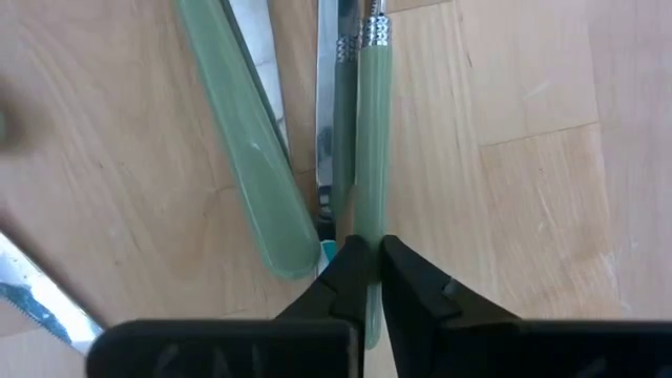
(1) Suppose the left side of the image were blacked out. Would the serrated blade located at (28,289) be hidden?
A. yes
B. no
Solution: A. yes
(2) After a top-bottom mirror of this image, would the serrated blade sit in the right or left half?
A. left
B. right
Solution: A. left
